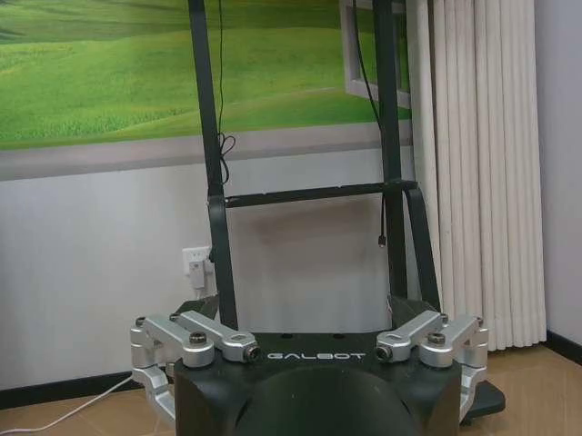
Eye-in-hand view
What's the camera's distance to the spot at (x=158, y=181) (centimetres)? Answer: Around 107.9 centimeters.
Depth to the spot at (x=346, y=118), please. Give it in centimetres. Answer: Around 113.4 centimeters.
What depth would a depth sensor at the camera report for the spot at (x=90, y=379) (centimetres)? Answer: Around 111.1 centimeters.
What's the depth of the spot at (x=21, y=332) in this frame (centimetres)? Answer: Around 107.4 centimeters.
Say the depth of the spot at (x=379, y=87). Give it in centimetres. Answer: Around 103.9 centimeters.
